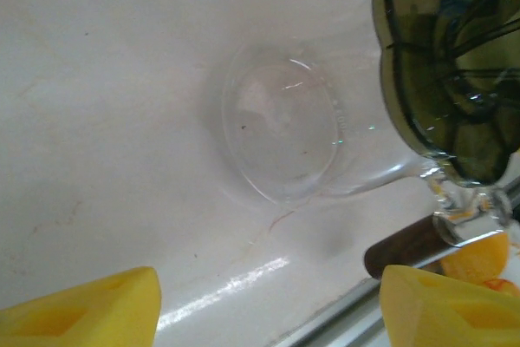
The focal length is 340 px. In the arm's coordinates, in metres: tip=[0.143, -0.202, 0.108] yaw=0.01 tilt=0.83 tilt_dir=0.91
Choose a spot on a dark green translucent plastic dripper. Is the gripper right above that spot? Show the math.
Dark green translucent plastic dripper: at (455, 79)
Going straight down, the gripper lands at: (164, 254)
Gap right in the picture ≈ 0.063 m
Gap up in the picture ≈ 0.063 m
Picture right, in the arm's axes = (cos(yaw), sin(yaw)) = (cos(0.01), sin(0.01)) = (1.000, 0.010)
Picture up, in the arm's axes = (-sin(yaw), cos(yaw)) = (-0.010, 1.000)
Move = gap right · picture right + gap up · picture up = 0.063 · (1.000, 0.010) + 0.063 · (-0.010, 1.000) = (0.062, 0.064) m
New position = tip + move = (0.143, -0.202) + (0.062, 0.064) = (0.205, -0.138) m
Distance to move = √(0.062² + 0.064²) = 0.089 m
Lined up (within 0.02 m)? 0.089 ≥ 0.02, so no
